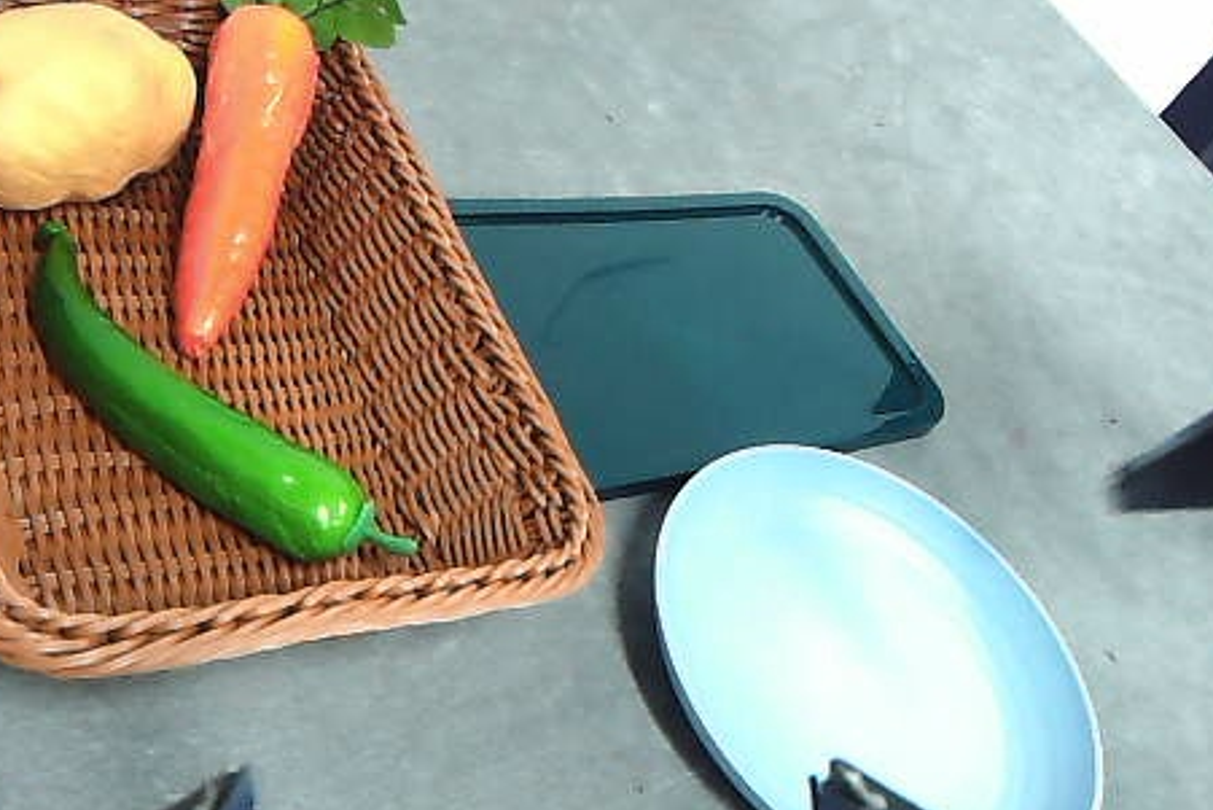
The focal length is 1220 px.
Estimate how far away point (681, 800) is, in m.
0.417
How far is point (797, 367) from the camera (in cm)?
58.4
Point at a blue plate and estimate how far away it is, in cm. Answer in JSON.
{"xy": [845, 622], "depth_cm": 50.2}
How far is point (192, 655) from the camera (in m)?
0.307
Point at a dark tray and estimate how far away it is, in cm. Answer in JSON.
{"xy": [700, 326], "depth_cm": 57.0}
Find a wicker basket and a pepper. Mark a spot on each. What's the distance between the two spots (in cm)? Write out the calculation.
Wicker basket: pixel (372, 343), depth ≈ 44.6 cm
Pepper: pixel (235, 464), depth ≈ 37.4 cm
Offset in the image plane ≈ 5.9 cm
Depth offset = 44.6 - 37.4 = 7.2 cm
Total distance = sqrt(offset in the image plane^2 + depth offset^2) = sqrt(5.9^2 + 7.2^2) = 9.3 cm
